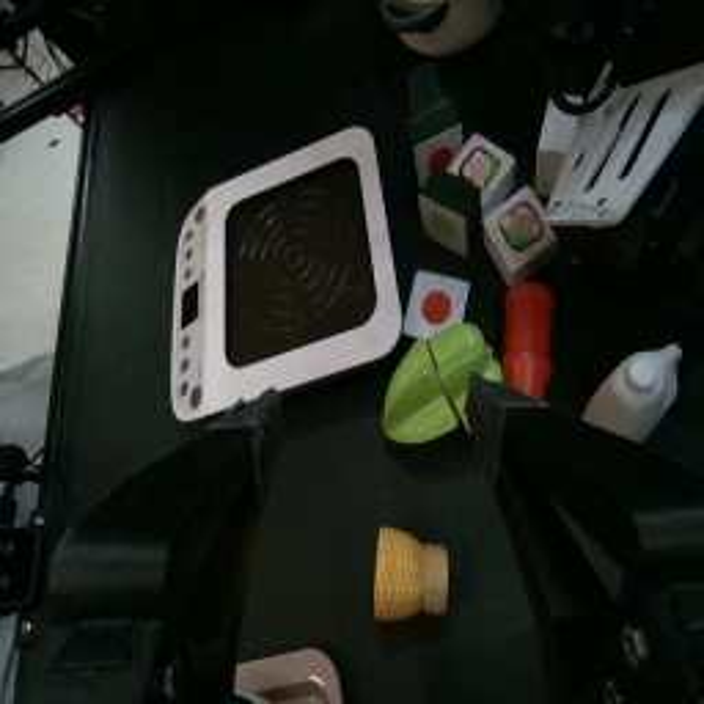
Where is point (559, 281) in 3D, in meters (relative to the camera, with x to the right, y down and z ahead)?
(0.140, -0.041, 0.291)

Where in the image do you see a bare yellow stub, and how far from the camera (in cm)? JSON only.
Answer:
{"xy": [413, 573], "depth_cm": 23.5}

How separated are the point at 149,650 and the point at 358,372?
0.822 ft

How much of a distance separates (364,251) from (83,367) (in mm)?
281

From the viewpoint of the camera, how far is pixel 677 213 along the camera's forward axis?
20.7cm

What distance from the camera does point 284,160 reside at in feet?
1.157

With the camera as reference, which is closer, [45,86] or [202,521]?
[202,521]

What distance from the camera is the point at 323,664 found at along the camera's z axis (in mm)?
254

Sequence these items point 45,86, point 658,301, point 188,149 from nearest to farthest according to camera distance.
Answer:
point 658,301 < point 188,149 < point 45,86

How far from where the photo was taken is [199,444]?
10.6 cm

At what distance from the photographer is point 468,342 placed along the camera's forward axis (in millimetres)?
258

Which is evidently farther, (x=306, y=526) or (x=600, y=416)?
(x=306, y=526)

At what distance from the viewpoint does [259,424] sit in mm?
123

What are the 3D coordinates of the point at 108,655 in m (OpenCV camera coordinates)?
(-0.038, 0.035, 0.068)

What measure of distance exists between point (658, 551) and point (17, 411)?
720 millimetres

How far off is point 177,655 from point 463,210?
10.44 inches

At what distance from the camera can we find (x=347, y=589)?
27.2cm

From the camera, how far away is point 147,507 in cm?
8.1
